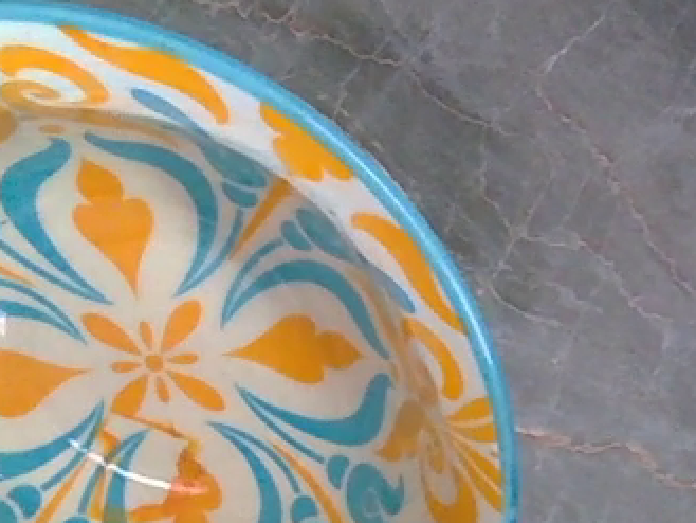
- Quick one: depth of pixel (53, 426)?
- About 165 millimeters.
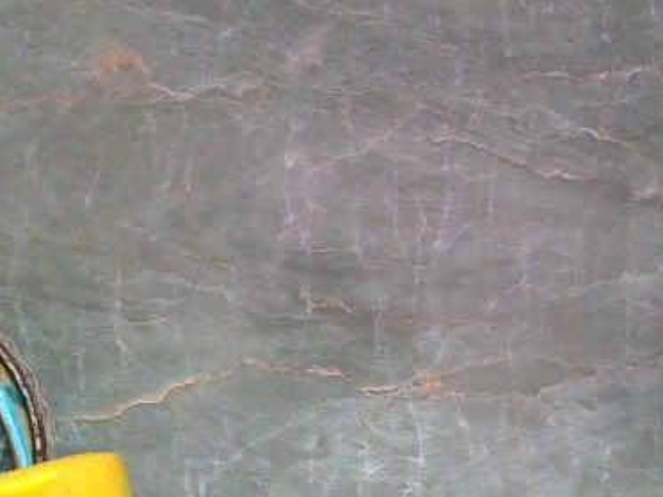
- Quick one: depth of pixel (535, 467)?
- About 284 millimeters.
